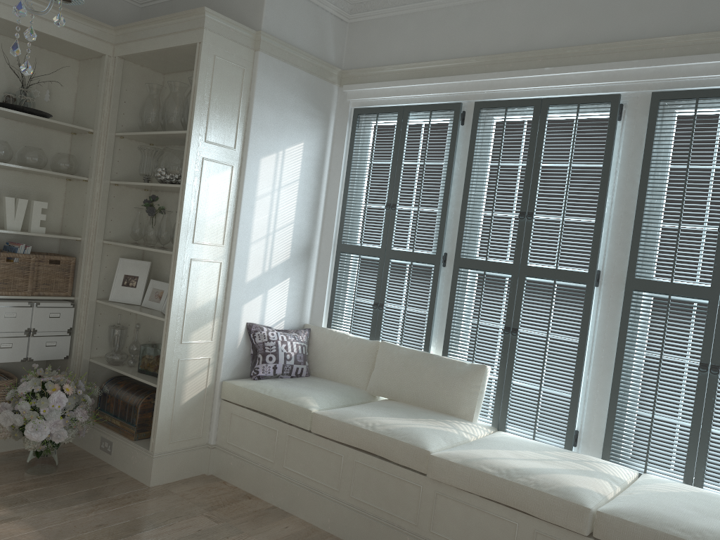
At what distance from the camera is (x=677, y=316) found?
3087 millimetres

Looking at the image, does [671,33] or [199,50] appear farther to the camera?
[199,50]

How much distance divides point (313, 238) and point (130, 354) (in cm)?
151

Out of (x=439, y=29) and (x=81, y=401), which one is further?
(x=439, y=29)

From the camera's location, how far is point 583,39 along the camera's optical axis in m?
3.47

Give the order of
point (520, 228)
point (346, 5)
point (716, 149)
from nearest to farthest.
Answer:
point (716, 149)
point (520, 228)
point (346, 5)

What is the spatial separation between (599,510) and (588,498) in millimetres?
78

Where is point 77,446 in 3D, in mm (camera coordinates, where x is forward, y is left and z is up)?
(4191, 1897, -1184)

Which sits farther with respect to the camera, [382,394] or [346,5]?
[346,5]

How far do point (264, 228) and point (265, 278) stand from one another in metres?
0.34

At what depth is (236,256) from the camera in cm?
396

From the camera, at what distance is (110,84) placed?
13.8ft

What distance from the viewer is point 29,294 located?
401 cm

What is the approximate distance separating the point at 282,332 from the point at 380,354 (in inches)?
27.7

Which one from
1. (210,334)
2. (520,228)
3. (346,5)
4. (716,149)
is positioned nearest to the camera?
(716,149)

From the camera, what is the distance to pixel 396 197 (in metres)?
4.15

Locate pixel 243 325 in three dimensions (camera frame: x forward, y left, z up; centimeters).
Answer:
(407, 76, -37)

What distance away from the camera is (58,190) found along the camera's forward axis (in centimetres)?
440

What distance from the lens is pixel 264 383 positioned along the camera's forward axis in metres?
3.91

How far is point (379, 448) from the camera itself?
3.21 meters

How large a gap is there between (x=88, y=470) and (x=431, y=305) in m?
2.34

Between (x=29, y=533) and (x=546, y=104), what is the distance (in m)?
3.49

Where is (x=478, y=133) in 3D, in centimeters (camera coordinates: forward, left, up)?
(381, -72, 84)
